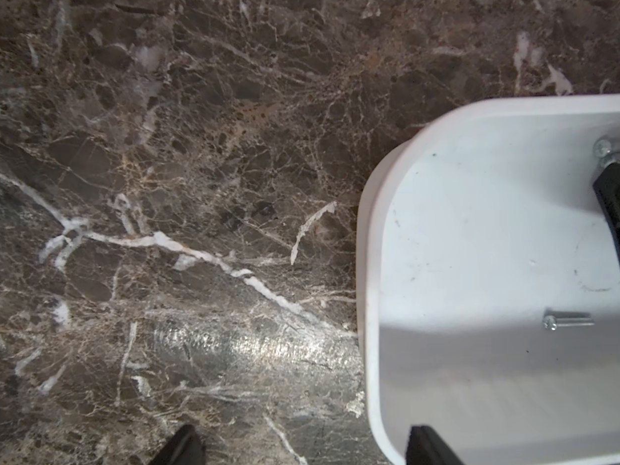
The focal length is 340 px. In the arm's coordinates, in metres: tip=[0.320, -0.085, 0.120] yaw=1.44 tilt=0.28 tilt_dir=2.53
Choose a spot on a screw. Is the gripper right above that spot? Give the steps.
Screw: at (554, 321)
Where the gripper would land: (282, 304)
Error right in the image ≈ 0.171 m
Error up in the image ≈ -0.016 m
Image right, in the arm's axes = (cos(yaw), sin(yaw)) = (cos(1.44), sin(1.44)) = (0.130, 0.991)
Image up, in the arm's axes = (-sin(yaw), cos(yaw)) = (-0.991, 0.130)
Move = error right · image right + error up · image up = 0.171 · (0.130, 0.991) + (-0.016) · (-0.991, 0.130) = (0.038, 0.167) m
Goal = tip + move = (0.320, -0.085) + (0.038, 0.167) = (0.358, 0.082) m
Length of the move = √(0.038² + 0.167²) = 0.171 m
Lined up (within 0.02 m)? 0.171 ≥ 0.02, so no
